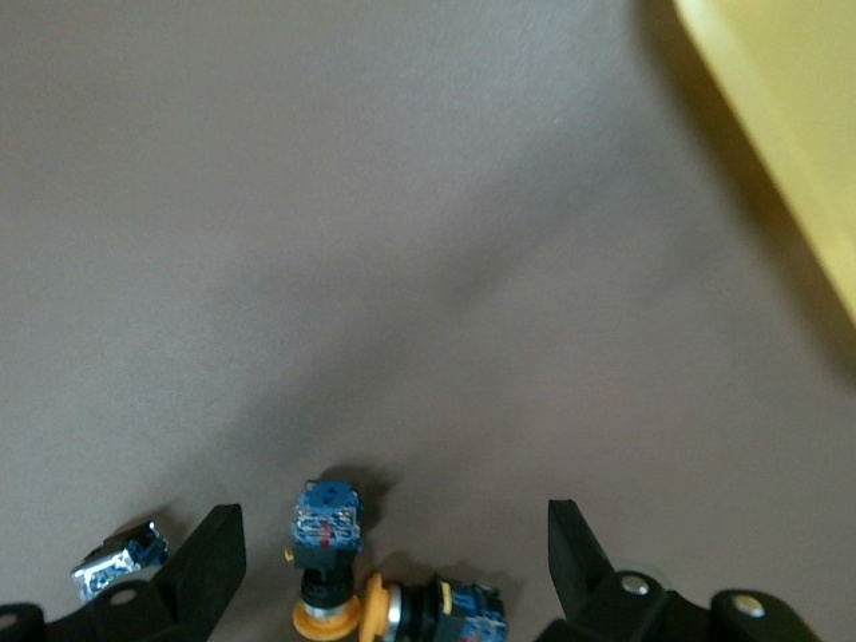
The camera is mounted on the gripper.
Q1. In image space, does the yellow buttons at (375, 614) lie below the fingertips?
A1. yes

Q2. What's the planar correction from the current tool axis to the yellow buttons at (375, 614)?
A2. left by 0.7 in, down by 4.5 in

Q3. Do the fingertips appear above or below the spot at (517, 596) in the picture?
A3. above

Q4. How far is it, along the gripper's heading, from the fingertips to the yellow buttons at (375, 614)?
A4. 4.2 in

